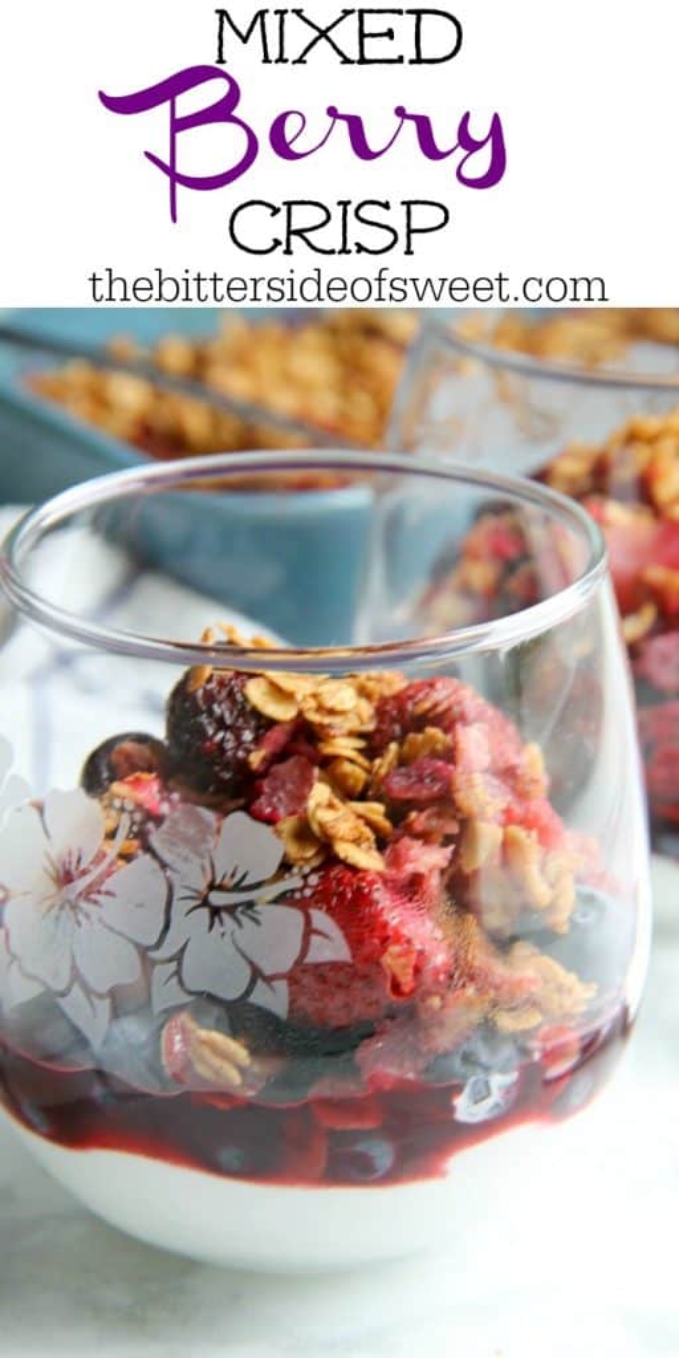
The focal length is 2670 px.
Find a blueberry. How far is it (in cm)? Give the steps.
Location: (121, 760)
Edge pixels: (80, 780), (162, 743)
Apparent size = √((162 - 80)² + (780 - 743)²) = 90 px
Actual size ≈ 1.3 cm
Distance from the camera = focal length × actual size / apparent size = 2670 × 1.3 / 90 = 38.6 cm
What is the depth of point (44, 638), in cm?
39.5
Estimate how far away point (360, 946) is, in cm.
37.3
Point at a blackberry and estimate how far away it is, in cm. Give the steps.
Location: (214, 734)
Edge pixels: (212, 671), (218, 793)
Apparent size = √((218 - 212)² + (793 - 671)²) = 122 px
Actual size ≈ 1.8 cm
Distance from the camera = focal length × actual size / apparent size = 2670 × 1.8 / 122 = 39.4 cm
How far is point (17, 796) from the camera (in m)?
0.397
